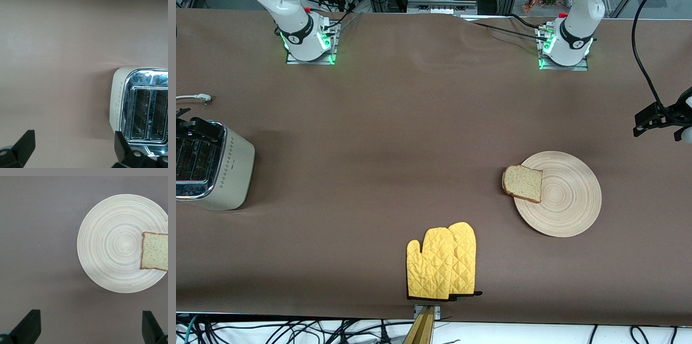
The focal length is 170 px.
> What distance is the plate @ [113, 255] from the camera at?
21.6 inches
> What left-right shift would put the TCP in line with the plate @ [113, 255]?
right by 1.6 inches
